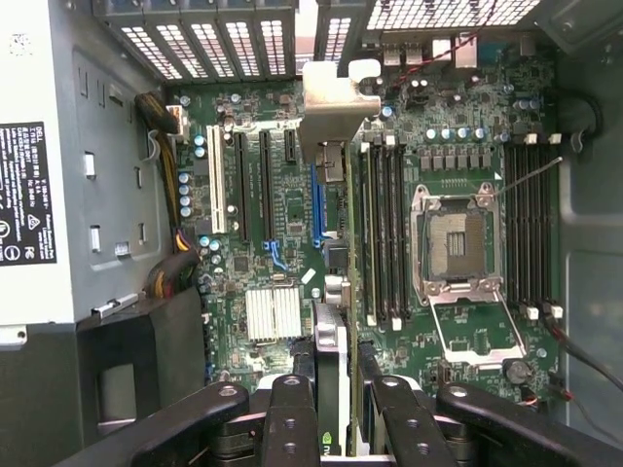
From where this photo was taken, how far away is the spot at pixel (x=549, y=145) in centimetres?
=> 31.8 cm
camera to the spot at pixel (x=182, y=68) distance pls
[centimetres]
=> 28.2 cm
Depth of the spot at pixel (x=518, y=99) from the viewer in centimetres?
=> 32.1 cm
How much distance separates the camera from the spot at pixel (x=201, y=430) in centimetres?
=> 9.0 cm
please estimate depth for the spot at pixel (x=574, y=405)
[centimetres]
=> 31.8 cm
